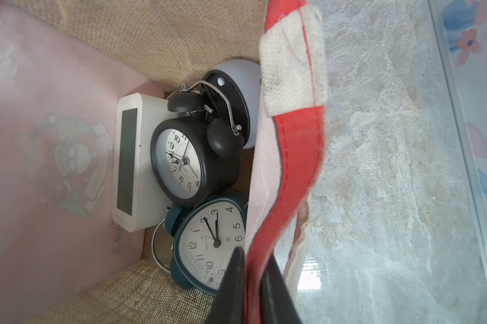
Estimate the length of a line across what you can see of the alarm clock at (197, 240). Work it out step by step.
Real size ≈ 10.4 cm
Edge pixels: (174, 280), (226, 193)
Size in the image = sqrt((226 - 174)^2 + (280 - 193)^2) = 101 px
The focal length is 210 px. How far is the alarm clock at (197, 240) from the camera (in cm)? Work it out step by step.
Depth = focal length * real size / size in the image = 210 * 10.4 / 101 = 21.6 cm
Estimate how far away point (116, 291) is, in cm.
22.3
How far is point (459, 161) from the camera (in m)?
0.315
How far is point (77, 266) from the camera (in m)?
0.212
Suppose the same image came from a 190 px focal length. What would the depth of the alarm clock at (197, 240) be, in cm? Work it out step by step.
Depth = focal length * real size / size in the image = 190 * 10.4 / 101 = 19.6 cm
